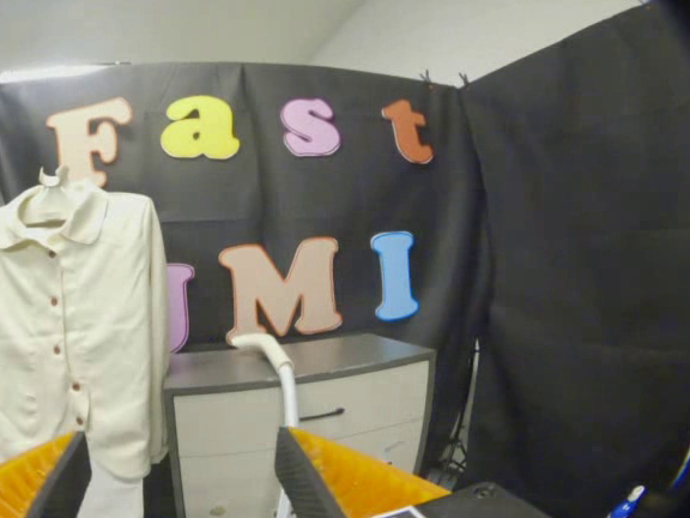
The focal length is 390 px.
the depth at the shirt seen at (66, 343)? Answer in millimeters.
approx. 548 mm
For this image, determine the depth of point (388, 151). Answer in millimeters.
approx. 1338 mm
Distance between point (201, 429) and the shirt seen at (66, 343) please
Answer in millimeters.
approx. 309 mm
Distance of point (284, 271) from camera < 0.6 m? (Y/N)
N
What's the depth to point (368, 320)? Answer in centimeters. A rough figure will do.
approx. 124 cm
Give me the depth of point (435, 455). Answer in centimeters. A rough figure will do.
approx. 142 cm
